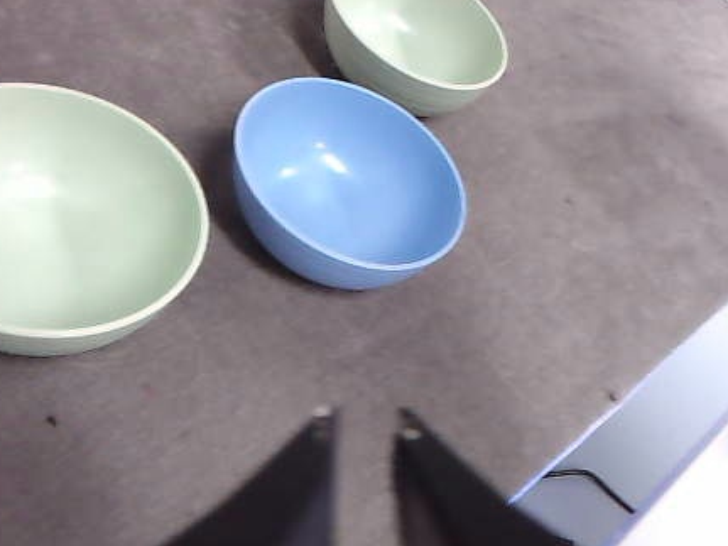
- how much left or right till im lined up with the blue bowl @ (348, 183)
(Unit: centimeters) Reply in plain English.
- 1.0 centimetres to the left to line up with the blue bowl @ (348, 183).
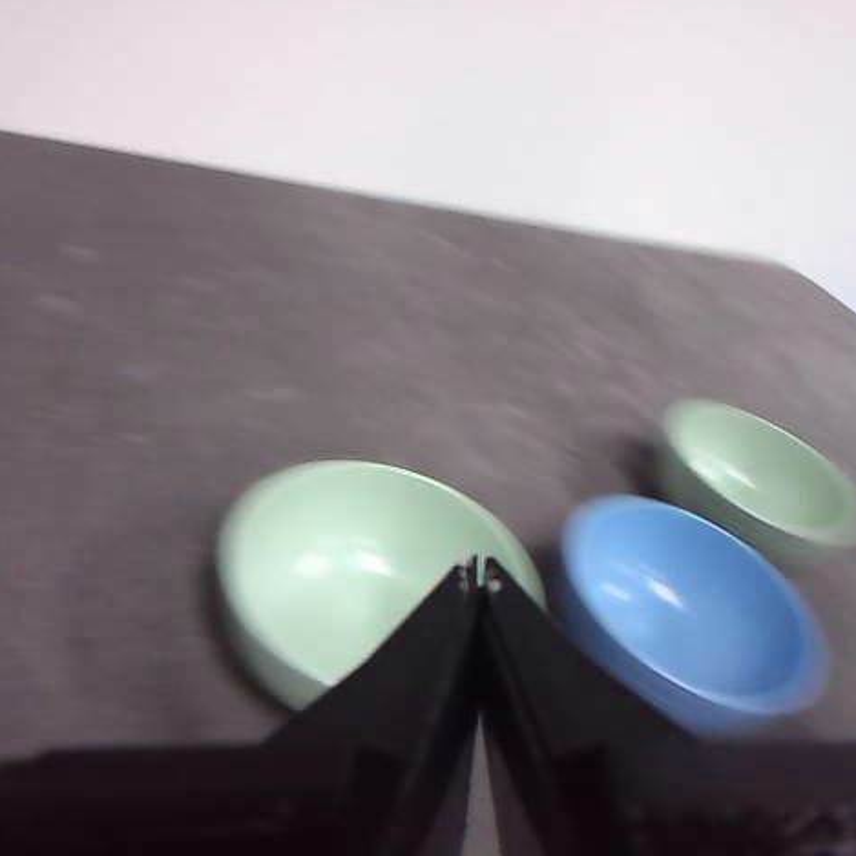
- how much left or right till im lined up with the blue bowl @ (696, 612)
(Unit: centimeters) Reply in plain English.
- 12.4 centimetres to the right to line up with the blue bowl.
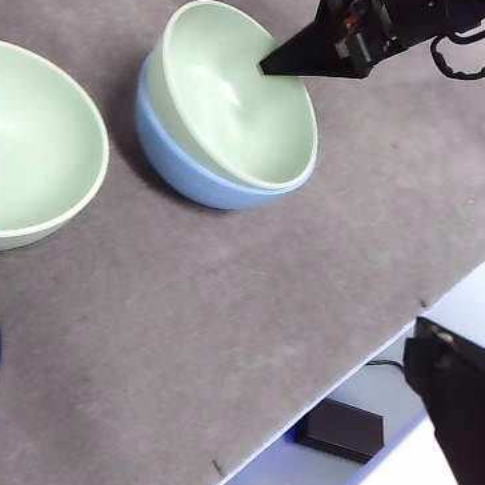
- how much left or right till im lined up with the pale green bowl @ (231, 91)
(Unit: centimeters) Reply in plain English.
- 1.9 centimetres to the right to line up with the pale green bowl @ (231, 91).
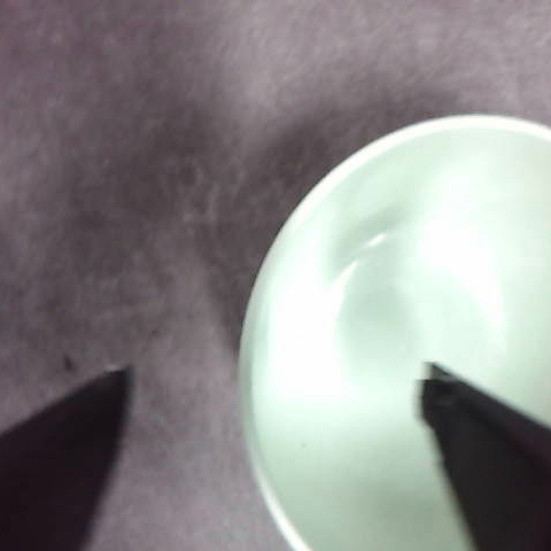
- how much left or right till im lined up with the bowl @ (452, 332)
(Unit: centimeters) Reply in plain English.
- 6.5 centimetres to the right to line up with the bowl @ (452, 332).
